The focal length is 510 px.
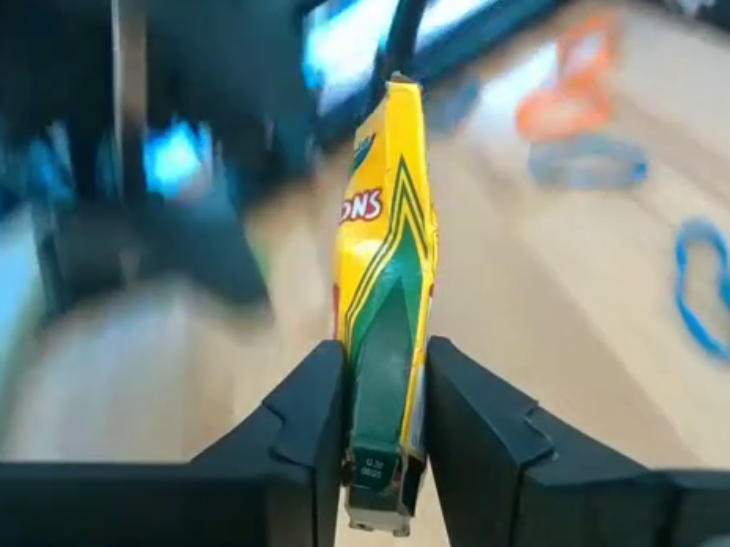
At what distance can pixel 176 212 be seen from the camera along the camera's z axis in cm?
16.6

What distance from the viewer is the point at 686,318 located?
0.260 m

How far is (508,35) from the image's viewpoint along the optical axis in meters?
0.488

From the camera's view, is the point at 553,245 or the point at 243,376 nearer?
the point at 553,245

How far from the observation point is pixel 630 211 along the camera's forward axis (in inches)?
12.38

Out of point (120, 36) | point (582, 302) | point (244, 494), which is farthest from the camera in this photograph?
point (582, 302)

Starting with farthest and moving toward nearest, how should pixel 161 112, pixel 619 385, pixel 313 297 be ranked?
pixel 313 297, pixel 619 385, pixel 161 112

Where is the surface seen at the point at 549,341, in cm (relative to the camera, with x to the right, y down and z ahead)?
(10.1, 3.8, 28.6)

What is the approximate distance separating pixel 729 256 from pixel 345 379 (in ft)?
0.860

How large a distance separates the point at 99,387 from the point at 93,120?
0.380m

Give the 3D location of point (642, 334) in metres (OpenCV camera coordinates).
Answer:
(0.140, 0.031, 0.266)

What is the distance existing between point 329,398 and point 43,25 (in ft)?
0.455

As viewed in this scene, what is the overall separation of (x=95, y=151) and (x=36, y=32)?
0.038m

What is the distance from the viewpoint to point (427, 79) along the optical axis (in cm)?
49.6

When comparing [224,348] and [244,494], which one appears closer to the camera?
[244,494]

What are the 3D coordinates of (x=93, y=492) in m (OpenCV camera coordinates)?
(-0.019, 0.015, 0.034)

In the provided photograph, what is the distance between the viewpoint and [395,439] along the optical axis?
90 millimetres

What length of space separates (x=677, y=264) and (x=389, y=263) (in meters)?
0.235

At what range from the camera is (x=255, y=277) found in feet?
0.491

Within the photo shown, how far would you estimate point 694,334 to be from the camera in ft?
0.832

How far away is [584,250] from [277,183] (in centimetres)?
31.1

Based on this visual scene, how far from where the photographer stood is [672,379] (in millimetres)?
246
